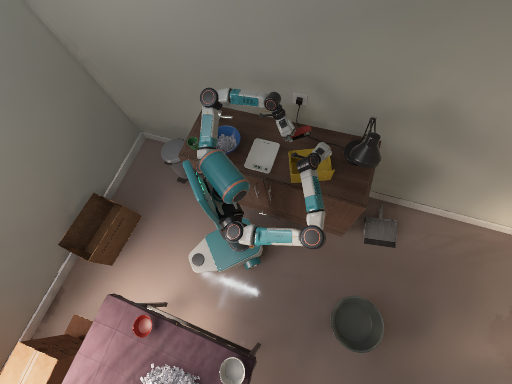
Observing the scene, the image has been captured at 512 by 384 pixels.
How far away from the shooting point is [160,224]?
7.888 feet

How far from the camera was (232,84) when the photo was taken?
61.60 inches

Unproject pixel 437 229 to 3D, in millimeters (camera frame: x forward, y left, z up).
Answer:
(2083, -1460, -302)

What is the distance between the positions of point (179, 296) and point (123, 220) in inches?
31.97

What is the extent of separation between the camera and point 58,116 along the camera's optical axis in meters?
1.896

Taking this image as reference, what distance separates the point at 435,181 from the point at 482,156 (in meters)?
0.370

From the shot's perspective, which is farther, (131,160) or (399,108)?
(131,160)

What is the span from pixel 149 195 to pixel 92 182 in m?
0.490

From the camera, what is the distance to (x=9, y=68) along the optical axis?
1.554 m

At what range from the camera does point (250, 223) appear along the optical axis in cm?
208.3

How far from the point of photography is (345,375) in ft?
5.905

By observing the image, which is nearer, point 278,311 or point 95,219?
point 278,311

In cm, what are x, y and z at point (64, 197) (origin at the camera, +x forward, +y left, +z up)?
(211.5, 156.4, -4.5)

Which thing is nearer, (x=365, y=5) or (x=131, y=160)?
(x=365, y=5)

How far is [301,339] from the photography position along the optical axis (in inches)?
75.38

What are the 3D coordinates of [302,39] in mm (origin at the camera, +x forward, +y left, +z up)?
(1137, -204, 670)

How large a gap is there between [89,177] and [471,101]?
2.685m

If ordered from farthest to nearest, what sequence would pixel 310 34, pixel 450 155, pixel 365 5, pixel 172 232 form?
pixel 172 232 → pixel 450 155 → pixel 310 34 → pixel 365 5

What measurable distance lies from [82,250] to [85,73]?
1.518m

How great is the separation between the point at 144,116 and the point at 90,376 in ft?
6.429

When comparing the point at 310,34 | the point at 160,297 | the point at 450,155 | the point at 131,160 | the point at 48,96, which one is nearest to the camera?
the point at 310,34

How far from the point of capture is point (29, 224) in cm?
191.2

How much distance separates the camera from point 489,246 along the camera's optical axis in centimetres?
199.0
